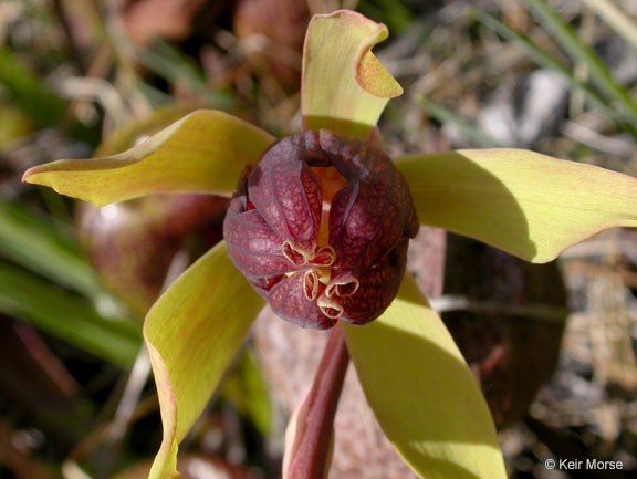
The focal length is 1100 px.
### width of the maroon flower dome?
0.027 metres

### How wide must the gripper open to fit around the reddish stem?
0.005 metres

